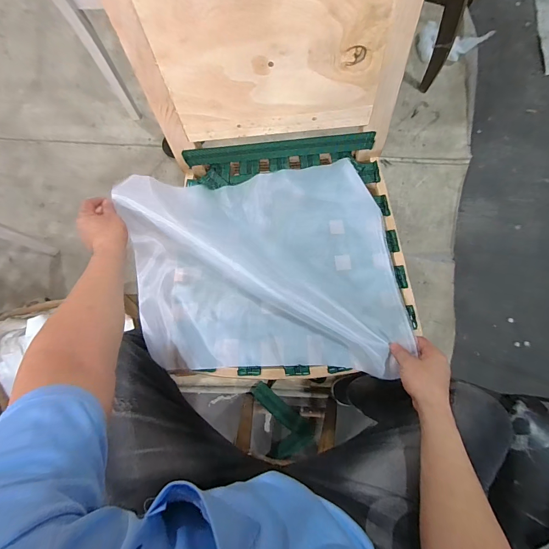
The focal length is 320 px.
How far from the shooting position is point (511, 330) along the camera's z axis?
103.0cm

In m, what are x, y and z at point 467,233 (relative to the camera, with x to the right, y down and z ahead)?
(0.709, -0.150, 1.167)

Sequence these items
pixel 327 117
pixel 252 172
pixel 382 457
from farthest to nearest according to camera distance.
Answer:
pixel 252 172 → pixel 327 117 → pixel 382 457

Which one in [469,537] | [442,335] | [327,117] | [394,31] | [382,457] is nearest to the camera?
[469,537]

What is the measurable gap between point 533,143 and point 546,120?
9.4 centimetres

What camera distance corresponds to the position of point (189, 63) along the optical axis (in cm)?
47.9

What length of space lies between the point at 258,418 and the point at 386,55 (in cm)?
97.2

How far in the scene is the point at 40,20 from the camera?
1.353 metres

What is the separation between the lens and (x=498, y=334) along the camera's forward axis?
1.041 m

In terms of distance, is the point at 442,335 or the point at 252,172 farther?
the point at 442,335

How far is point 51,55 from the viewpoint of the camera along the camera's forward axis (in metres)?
1.367

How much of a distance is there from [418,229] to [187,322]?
823 millimetres

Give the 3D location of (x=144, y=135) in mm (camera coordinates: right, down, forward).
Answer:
(-498, -532, 1213)

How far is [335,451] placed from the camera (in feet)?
1.767

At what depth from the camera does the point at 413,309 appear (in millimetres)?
616

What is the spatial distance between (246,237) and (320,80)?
0.309 m

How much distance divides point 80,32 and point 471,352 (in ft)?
4.931

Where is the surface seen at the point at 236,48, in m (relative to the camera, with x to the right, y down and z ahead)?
(-0.055, -0.326, 0.459)

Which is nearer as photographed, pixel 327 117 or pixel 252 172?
pixel 327 117

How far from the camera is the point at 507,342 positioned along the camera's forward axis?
1006mm

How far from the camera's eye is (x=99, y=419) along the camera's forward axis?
0.311 m

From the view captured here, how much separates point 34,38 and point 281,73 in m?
1.520

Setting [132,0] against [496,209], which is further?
[496,209]
